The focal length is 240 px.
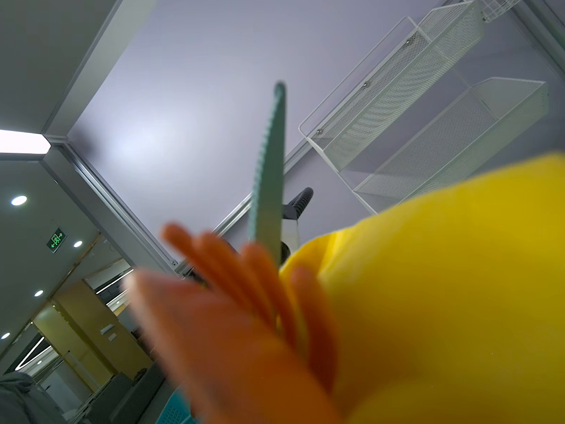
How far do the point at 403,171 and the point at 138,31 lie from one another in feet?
2.534

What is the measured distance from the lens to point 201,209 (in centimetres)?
68.1

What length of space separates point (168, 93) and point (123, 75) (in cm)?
14.5

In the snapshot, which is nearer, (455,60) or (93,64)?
(455,60)

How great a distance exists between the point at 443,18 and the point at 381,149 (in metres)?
0.248

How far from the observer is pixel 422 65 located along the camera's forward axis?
0.445 m

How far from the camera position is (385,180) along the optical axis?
0.600 meters

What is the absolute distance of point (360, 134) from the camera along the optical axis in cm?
48.6

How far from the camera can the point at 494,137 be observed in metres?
0.448

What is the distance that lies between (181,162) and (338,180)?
1.437 ft

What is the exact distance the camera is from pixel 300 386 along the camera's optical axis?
0.229 feet

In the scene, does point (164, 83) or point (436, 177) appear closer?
point (436, 177)

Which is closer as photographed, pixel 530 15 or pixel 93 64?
pixel 530 15

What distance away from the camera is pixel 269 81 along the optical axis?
0.599 metres

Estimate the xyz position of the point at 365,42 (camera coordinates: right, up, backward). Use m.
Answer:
(0.189, 0.369, -0.564)

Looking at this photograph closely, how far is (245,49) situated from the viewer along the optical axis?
0.589 m

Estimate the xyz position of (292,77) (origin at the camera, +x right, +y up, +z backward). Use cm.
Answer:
(2.3, 31.5, -59.2)
